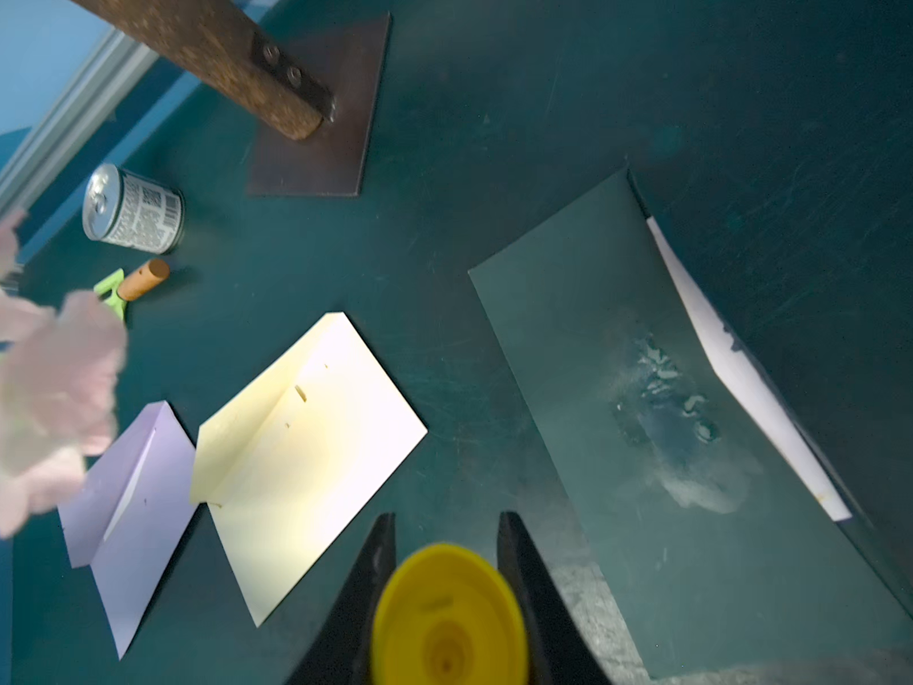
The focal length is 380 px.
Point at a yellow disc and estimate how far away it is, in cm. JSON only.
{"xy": [448, 636], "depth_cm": 7.1}
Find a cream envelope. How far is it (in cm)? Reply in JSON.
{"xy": [303, 446], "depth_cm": 31.1}
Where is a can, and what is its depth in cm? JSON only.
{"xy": [132, 212], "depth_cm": 38.9}
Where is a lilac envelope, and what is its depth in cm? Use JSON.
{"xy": [128, 515], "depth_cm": 41.8}
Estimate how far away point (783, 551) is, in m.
0.174
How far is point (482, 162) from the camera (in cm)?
26.9
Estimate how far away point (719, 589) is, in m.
0.182
